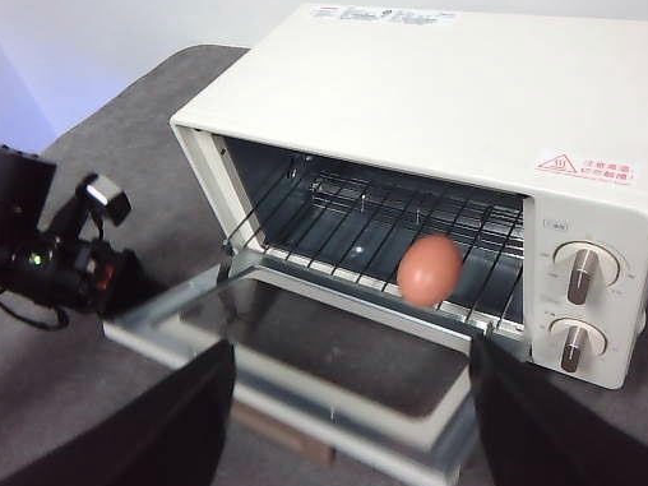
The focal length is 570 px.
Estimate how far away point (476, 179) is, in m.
0.343
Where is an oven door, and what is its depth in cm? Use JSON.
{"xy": [316, 360], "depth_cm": 50.9}
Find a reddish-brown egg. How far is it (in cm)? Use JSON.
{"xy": [429, 269], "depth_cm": 42.8}
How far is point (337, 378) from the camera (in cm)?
49.2
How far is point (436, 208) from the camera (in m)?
0.575
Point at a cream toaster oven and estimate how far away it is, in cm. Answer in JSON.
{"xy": [443, 81], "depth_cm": 42.4}
